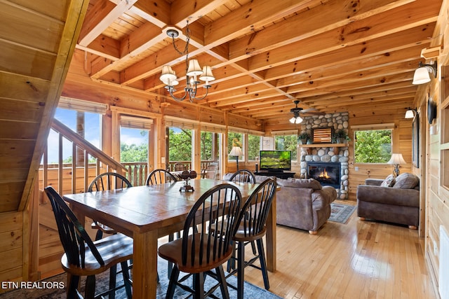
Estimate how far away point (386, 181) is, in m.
4.172
